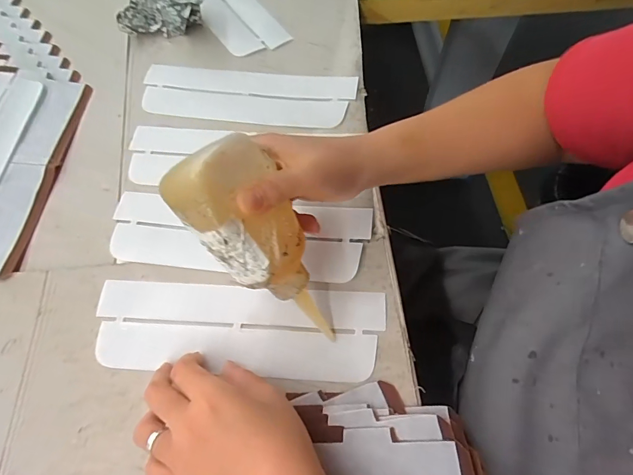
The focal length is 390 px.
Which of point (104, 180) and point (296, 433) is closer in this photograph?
point (296, 433)

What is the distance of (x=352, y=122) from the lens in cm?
39.1

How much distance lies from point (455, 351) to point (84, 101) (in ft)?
1.529

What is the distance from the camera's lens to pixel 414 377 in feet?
0.938

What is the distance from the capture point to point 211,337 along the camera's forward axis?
0.306 m

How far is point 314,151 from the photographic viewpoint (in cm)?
26.8

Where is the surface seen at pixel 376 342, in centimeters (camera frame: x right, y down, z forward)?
(4.6, 8.0, 29.8)

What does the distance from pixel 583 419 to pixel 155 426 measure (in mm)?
226

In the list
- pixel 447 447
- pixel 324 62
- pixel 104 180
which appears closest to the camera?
pixel 447 447

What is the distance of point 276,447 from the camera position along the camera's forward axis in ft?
0.708

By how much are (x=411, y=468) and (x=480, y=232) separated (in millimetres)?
1105

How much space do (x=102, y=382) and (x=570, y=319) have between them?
310 mm

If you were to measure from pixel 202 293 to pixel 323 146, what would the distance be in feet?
0.508

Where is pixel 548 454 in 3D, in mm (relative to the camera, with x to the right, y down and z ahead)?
(107, 99, 180)

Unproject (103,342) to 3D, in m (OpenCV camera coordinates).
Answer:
(-0.167, 0.082, 0.307)

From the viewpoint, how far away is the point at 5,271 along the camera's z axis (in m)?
0.330

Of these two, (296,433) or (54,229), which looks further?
(54,229)

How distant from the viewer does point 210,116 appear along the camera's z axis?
41.3 centimetres

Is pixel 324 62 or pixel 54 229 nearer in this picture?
pixel 54 229

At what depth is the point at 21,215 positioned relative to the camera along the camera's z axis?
0.353 m

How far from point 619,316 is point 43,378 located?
364mm

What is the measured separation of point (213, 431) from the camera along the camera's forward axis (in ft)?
0.722

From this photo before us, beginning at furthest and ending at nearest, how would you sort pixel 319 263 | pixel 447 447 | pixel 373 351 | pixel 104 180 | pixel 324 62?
pixel 324 62
pixel 104 180
pixel 319 263
pixel 373 351
pixel 447 447
